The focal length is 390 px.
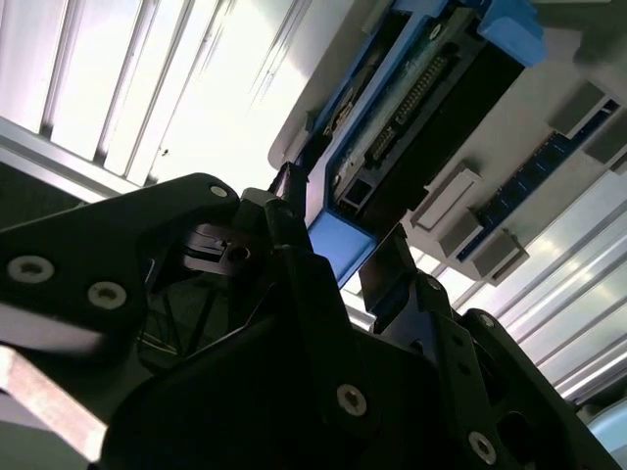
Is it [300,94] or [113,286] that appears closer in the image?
[113,286]

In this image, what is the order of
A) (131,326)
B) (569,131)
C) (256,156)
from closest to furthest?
(131,326) < (569,131) < (256,156)

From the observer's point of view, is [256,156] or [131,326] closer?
[131,326]

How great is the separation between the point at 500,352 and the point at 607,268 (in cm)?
29.8

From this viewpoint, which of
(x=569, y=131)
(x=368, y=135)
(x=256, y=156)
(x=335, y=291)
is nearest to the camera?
(x=335, y=291)

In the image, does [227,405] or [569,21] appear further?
[569,21]

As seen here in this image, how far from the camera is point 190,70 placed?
0.839 ft

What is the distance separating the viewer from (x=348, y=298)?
0.35 m

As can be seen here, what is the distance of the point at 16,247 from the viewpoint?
6.4 cm

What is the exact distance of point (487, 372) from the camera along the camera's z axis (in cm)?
10.2

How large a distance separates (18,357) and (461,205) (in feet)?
0.92

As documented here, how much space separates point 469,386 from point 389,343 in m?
0.02

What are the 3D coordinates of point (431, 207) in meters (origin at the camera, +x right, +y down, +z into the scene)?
(0.087, -0.019, 0.282)

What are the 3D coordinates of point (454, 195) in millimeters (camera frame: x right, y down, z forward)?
(102, -27, 277)

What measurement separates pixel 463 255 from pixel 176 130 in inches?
8.91

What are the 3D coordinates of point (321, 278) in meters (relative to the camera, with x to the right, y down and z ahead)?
(0.002, 0.010, 0.089)

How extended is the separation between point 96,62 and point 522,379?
0.29 meters

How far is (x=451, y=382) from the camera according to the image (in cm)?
7.8

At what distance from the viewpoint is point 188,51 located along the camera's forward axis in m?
0.25

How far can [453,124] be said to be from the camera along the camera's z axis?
0.365 ft

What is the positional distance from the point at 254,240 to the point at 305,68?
0.18 m

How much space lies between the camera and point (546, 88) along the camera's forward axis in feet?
0.80

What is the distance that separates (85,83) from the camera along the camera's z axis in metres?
0.26
